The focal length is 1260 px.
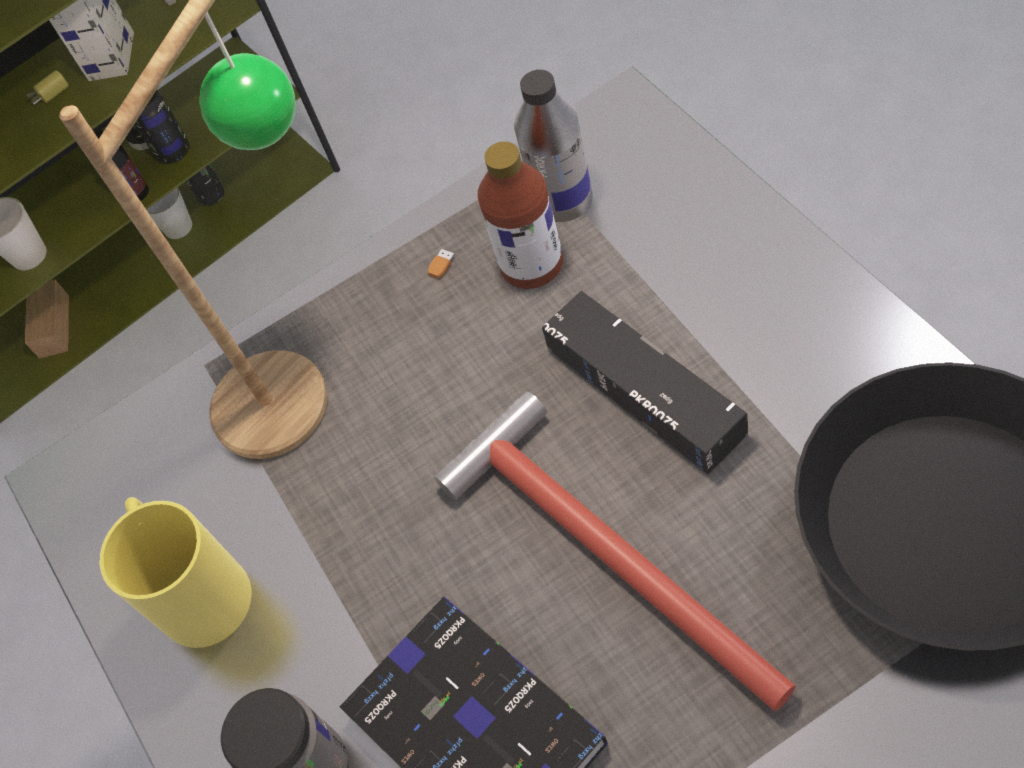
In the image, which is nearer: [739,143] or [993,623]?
[993,623]

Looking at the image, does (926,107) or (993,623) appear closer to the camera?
(993,623)

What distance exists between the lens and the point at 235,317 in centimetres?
220.6

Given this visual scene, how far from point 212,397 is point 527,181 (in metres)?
0.35

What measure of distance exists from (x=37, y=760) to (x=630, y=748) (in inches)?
48.32

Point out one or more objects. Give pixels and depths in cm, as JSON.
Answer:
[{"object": "ball", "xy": [247, 102], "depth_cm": 91.0}, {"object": "hammer", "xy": [607, 545], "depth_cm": 100.8}]

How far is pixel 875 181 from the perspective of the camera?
2113 millimetres

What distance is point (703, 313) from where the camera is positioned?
113.3cm

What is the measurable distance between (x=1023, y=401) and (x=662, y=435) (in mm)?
288

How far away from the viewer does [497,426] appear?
1080 millimetres

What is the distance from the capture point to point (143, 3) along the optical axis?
6.750ft

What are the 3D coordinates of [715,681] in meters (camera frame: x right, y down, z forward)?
(0.155, 0.227, 0.963)

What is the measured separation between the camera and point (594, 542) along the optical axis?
39.89 inches

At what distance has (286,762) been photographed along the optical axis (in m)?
0.88

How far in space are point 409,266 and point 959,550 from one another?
56.2 centimetres

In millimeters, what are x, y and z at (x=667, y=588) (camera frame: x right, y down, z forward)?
(121, 159, 980)

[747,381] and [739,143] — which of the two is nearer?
[747,381]

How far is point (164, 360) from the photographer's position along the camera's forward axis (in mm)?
2186
